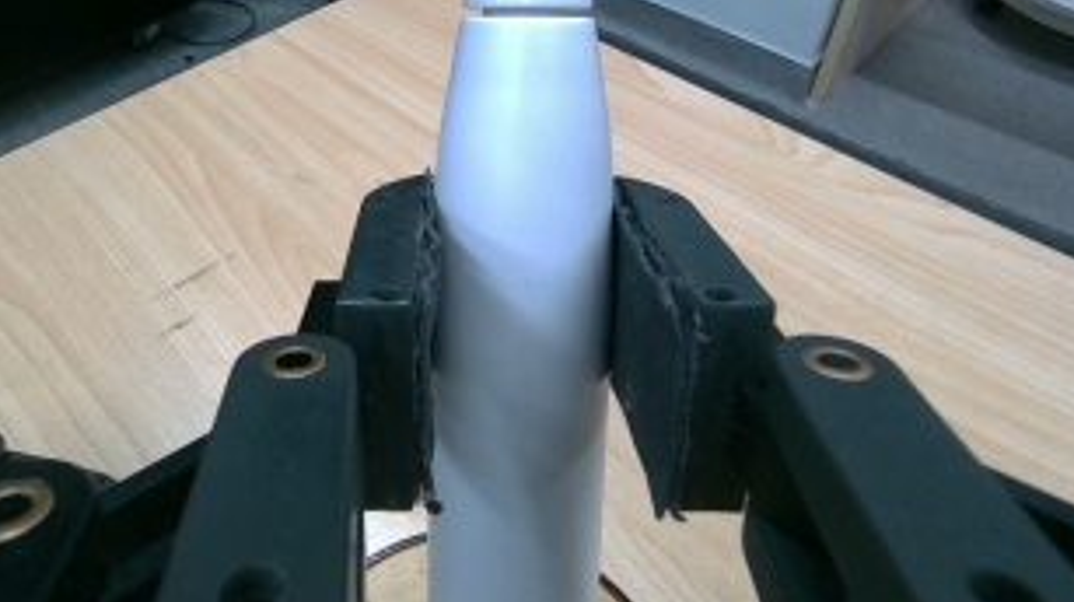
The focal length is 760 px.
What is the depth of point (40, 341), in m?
0.315
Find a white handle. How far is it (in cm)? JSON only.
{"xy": [519, 299], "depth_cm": 9.0}
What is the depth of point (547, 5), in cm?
8.9
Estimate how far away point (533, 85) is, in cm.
8.9
